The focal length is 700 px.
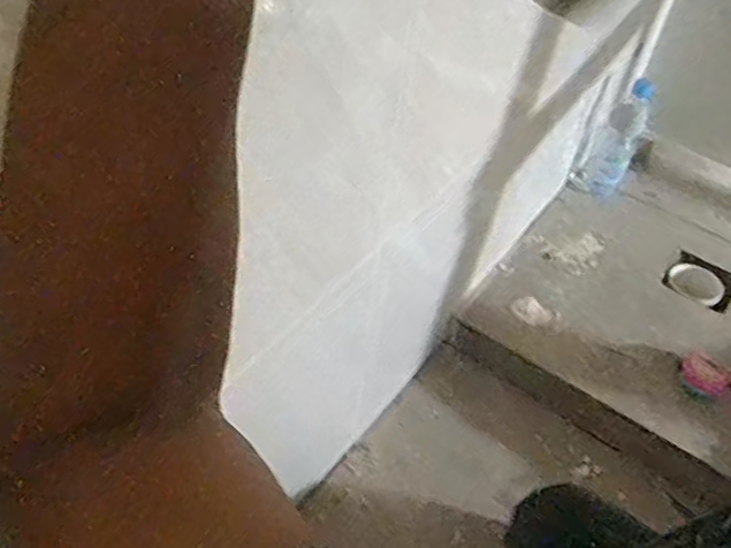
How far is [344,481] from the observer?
964 mm

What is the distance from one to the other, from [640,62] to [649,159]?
29.2 centimetres

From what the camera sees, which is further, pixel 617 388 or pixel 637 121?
pixel 637 121

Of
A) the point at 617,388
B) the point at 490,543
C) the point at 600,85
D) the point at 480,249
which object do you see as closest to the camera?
the point at 490,543

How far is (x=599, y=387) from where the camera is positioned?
106.5cm

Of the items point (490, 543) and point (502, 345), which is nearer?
point (490, 543)

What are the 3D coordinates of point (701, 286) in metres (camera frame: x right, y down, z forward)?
(0.587, 0.021, 1.255)

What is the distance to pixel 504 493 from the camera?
1.015 meters

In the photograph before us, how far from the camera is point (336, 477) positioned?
3.160 ft

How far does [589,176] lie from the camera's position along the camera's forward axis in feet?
4.531

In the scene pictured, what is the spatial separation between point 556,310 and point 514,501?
1.059 feet

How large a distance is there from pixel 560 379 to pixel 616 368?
0.092 m

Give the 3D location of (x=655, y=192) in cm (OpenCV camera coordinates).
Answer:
(56.7, -15.9, 140.3)

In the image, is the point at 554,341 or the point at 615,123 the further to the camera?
the point at 615,123

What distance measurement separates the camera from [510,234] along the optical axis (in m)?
1.238

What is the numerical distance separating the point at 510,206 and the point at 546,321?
244 millimetres

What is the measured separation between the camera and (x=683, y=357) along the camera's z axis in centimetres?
112.1

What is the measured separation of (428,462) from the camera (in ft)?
3.361

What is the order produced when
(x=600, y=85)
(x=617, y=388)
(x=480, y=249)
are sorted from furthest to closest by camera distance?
(x=600, y=85), (x=480, y=249), (x=617, y=388)

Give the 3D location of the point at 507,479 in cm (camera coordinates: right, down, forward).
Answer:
(20.7, 30.2, 104.0)

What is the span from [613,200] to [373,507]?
0.764 meters

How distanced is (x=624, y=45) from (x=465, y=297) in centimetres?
52.0

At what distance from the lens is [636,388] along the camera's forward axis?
107.1 cm
